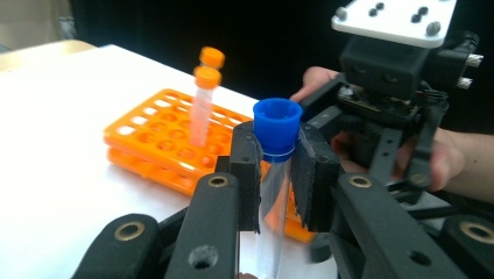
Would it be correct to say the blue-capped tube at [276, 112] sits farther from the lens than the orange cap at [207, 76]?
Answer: No.
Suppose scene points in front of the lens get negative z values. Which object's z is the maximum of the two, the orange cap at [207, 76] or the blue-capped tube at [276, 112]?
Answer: The blue-capped tube.
